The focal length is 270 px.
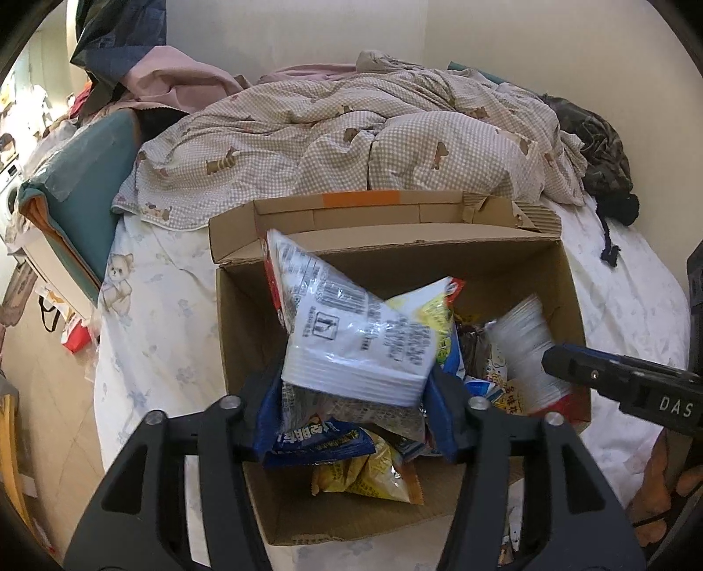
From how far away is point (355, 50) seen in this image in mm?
1075

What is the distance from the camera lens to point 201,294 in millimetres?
315

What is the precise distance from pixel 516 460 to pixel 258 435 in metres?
0.213

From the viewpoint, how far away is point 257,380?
85 millimetres

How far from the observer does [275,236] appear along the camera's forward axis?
0.105m

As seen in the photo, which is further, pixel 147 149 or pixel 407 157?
pixel 147 149

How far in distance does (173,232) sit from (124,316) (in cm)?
16.7

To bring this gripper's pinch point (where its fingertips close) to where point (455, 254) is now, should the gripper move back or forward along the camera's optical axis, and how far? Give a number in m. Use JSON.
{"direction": "forward", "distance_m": 0.064}

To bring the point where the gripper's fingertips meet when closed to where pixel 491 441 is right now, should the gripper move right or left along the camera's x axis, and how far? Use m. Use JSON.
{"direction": "right", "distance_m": 0.037}

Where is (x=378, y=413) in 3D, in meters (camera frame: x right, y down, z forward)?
(0.010, 0.053, 0.099)

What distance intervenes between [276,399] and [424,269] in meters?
0.166

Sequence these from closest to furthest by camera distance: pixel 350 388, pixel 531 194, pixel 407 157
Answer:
pixel 350 388, pixel 407 157, pixel 531 194

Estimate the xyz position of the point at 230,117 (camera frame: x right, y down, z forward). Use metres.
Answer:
(-0.267, -0.356, 0.464)

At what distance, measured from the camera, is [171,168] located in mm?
428

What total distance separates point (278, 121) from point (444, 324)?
0.549 meters

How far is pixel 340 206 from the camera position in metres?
0.325

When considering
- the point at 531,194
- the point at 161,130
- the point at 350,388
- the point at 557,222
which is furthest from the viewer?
the point at 161,130

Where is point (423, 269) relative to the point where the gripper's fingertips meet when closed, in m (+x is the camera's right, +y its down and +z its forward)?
(0.057, -0.045, 0.085)

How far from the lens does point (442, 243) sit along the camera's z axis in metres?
0.170

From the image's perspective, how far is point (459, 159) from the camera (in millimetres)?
371

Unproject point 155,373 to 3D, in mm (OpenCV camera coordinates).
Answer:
(-229, 106, 238)

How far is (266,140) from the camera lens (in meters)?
0.464

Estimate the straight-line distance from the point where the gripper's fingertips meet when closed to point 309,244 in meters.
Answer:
0.077

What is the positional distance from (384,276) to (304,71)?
4.284ft

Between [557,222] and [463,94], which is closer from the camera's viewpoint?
[557,222]

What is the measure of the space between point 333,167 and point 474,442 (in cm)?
44.1

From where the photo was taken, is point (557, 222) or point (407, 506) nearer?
point (407, 506)
